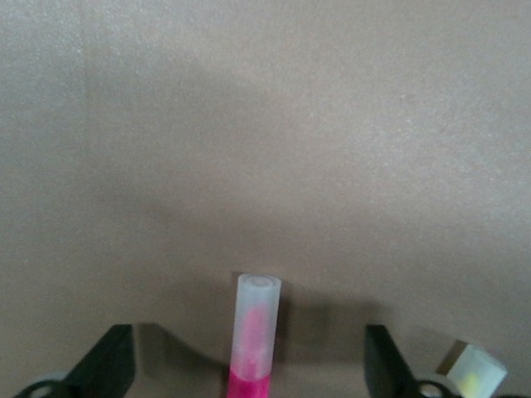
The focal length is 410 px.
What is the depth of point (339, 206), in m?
0.15
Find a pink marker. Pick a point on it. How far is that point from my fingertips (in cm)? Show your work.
Where the fingertips would meet: pixel (250, 352), depth ≈ 16.4 cm
Pink marker: pixel (257, 299), depth ≈ 14.6 cm
Ahead = object depth - fingertip depth = 14.6 - 16.4 = -1.8 cm
Right of the fingertips ≈ 0.4 cm
Down from the fingertips ≈ -2.6 cm
Total distance = √(ahead² + right² + down²) = √((-1.8)² + 0.4² + (-2.6)²) = 3.2 cm
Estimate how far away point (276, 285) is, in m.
0.15
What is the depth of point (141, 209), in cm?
14.8
